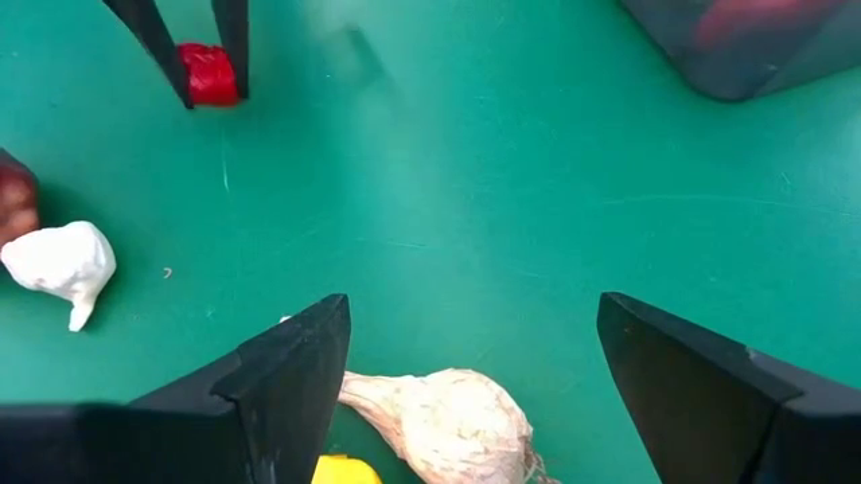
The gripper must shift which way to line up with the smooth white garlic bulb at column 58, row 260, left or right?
Left

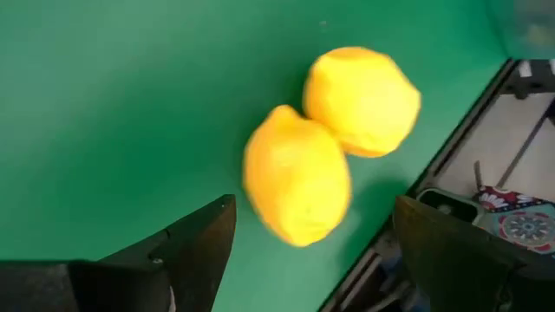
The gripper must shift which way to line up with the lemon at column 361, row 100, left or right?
Right

